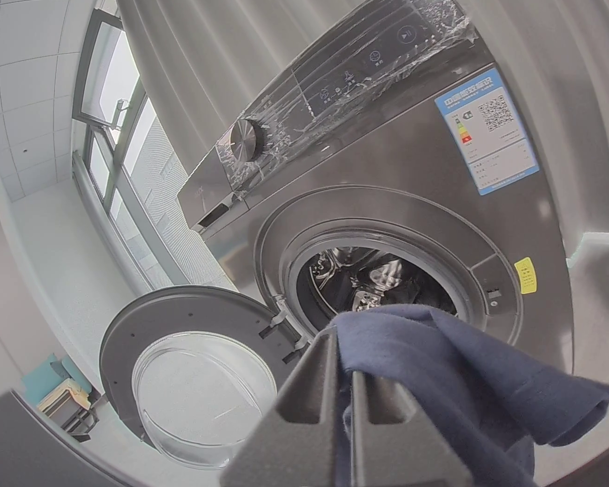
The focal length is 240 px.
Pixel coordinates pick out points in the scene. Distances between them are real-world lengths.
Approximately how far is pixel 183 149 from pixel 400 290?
4.081ft

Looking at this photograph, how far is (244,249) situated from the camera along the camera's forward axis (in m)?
0.469

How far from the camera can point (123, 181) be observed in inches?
92.13

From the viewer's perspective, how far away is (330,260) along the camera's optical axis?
0.793 meters

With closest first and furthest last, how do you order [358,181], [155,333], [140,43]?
[358,181] → [155,333] → [140,43]

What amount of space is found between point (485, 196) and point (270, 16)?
96.2 centimetres

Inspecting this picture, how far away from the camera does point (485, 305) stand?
0.277 m

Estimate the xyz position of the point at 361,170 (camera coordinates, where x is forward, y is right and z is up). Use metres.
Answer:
(0.263, 0.065, 0.083)

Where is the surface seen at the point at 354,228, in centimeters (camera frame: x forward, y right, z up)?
(32.4, 6.8, 2.0)

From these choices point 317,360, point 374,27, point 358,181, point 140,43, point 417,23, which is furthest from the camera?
point 140,43

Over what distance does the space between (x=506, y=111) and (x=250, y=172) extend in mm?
326

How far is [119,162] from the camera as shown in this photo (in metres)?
2.277

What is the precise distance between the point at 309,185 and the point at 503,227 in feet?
0.793

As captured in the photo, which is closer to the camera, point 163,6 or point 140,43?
point 163,6

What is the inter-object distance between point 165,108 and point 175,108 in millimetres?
98

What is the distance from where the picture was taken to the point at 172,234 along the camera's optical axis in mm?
2353

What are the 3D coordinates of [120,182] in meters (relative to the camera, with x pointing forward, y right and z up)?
(2.328, -2.083, 0.600)

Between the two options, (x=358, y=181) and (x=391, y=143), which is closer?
(x=391, y=143)

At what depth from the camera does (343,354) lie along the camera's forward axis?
0.081 metres

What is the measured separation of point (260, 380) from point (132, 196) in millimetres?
2747

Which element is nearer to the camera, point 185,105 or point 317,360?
point 317,360

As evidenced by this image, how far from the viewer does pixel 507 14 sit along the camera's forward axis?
32.9 cm

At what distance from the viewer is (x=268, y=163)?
0.318m
